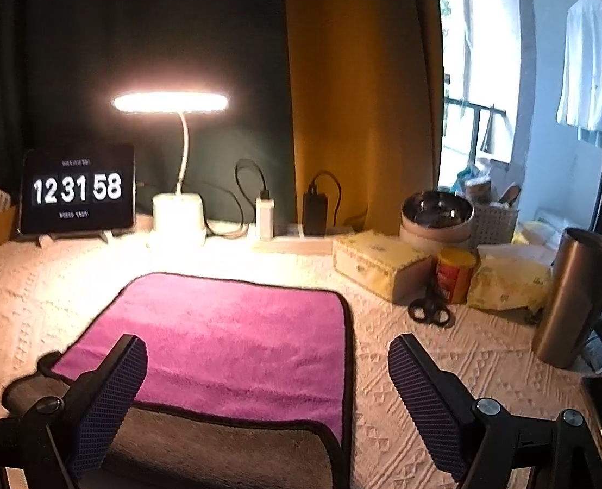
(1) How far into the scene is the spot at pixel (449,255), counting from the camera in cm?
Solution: 43.9 centimeters
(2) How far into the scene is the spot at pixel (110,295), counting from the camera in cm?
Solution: 39.3 centimeters
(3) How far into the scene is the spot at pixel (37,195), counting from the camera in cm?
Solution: 49.3 centimeters
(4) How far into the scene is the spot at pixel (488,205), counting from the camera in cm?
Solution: 49.4 centimeters
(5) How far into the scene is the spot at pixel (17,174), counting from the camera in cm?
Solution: 54.5 centimeters
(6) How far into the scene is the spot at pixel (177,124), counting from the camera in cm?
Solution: 55.4 centimeters
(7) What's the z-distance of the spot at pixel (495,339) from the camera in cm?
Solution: 35.7 centimeters
